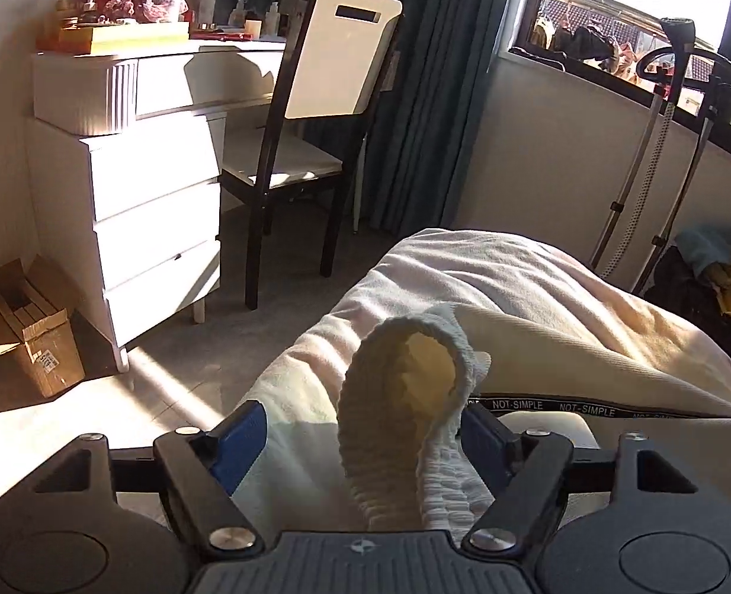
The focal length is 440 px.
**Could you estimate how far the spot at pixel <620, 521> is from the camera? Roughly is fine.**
6 cm

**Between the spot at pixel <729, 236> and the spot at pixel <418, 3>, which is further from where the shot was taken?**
The spot at pixel <418, 3>

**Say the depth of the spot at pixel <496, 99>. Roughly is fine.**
145 cm

